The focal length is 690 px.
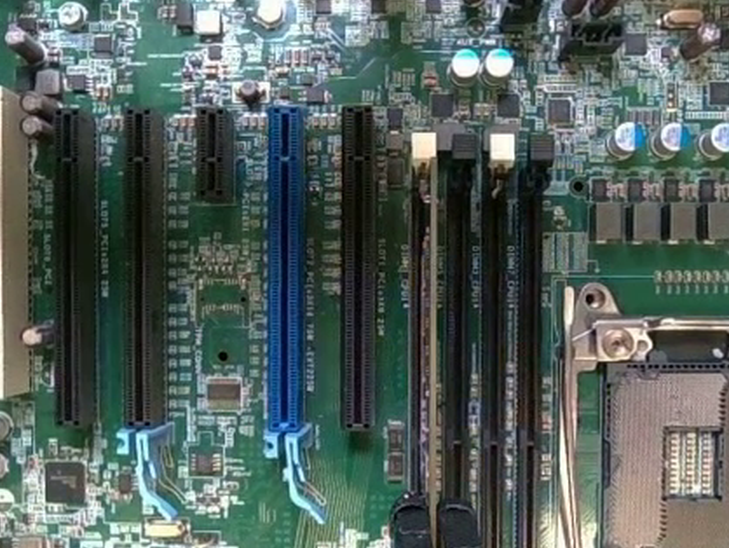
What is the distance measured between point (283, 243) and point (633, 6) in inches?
4.78

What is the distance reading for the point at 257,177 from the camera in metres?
0.202

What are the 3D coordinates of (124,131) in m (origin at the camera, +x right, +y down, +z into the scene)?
(-0.068, -0.040, 0.198)

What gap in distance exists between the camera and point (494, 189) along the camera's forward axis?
19.2 cm

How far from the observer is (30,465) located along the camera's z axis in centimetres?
20.0

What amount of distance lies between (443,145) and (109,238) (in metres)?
0.100

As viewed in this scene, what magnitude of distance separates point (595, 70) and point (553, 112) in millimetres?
17

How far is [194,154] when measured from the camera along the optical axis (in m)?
0.203

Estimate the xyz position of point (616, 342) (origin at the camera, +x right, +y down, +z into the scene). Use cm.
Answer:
(7.1, 1.9, 19.1)

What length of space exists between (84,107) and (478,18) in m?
0.117

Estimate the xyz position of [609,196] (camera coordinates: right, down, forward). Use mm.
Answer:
(70, -22, 197)

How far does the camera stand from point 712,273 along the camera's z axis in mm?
195

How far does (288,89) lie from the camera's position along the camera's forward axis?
202 mm

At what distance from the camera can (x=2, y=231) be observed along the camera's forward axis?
19.0cm

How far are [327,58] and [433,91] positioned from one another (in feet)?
0.106

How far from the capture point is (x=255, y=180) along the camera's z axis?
0.202m

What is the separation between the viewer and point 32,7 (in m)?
0.206

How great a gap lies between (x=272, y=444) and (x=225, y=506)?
1.08 inches
